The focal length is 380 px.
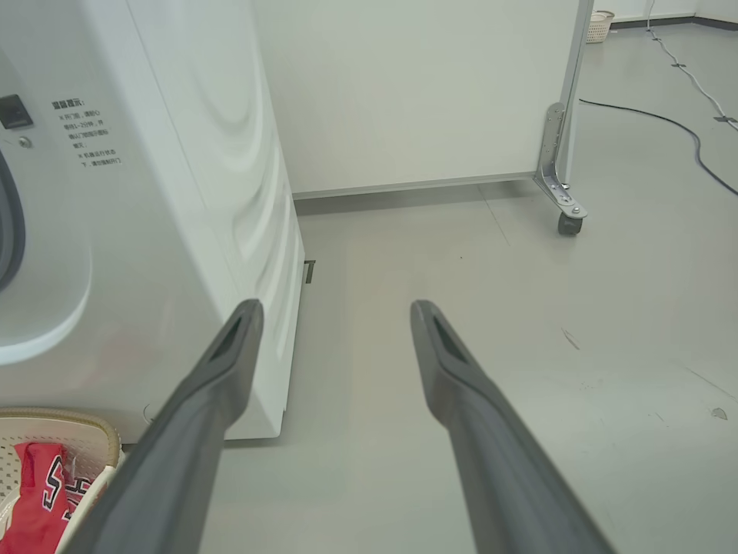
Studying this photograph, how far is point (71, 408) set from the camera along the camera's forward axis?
38.7 cm

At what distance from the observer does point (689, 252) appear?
0.72m

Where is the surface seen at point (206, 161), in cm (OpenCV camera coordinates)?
(-13.7, -9.9, 30.6)

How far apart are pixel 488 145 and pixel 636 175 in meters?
0.40

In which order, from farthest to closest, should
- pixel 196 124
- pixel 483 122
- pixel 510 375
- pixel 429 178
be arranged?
pixel 429 178, pixel 483 122, pixel 510 375, pixel 196 124

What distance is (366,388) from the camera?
0.54 metres

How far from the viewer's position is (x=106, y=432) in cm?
35.0

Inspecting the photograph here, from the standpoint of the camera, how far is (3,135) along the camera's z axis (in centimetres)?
21.6

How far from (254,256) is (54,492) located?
1.078ft

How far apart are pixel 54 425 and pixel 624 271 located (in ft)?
2.85

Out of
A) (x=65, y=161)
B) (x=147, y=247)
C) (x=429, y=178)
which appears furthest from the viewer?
(x=429, y=178)

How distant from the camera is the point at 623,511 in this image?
0.41 meters

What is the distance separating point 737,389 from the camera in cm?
51.2

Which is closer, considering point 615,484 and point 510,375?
point 615,484

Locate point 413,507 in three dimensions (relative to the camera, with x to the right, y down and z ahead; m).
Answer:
(0.049, 0.254, 0.423)

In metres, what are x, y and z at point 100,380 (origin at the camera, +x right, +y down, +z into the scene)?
(-0.279, 0.108, 0.360)

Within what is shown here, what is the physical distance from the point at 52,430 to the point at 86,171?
1.088 feet

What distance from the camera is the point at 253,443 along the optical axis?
0.48 m

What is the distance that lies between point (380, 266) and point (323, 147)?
28.4 cm

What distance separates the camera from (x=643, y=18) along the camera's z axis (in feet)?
7.20

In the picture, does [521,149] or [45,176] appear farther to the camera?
[521,149]

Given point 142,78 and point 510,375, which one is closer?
point 142,78

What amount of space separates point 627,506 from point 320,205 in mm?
789
